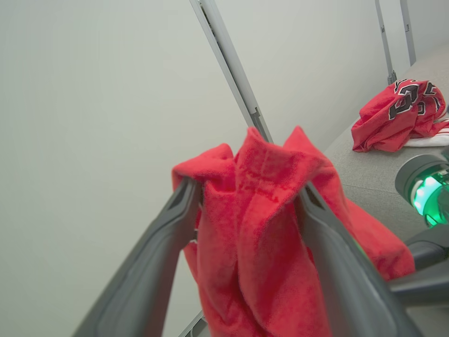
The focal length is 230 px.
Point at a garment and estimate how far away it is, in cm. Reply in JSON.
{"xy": [403, 120], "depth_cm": 44.9}
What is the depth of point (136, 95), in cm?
56.7
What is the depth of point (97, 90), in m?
0.52
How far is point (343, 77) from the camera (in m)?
1.13
